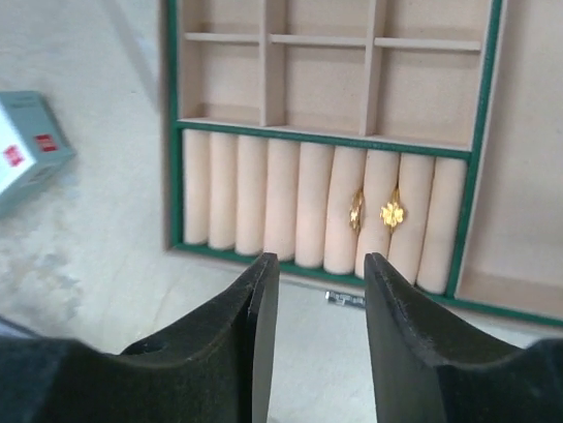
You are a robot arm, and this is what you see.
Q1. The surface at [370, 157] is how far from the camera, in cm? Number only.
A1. 19.9

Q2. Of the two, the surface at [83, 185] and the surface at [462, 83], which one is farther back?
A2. surface at [83, 185]

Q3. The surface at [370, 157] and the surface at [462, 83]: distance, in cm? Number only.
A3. 5.1

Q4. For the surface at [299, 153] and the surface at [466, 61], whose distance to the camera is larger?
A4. surface at [299, 153]

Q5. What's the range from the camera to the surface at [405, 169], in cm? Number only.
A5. 19.4

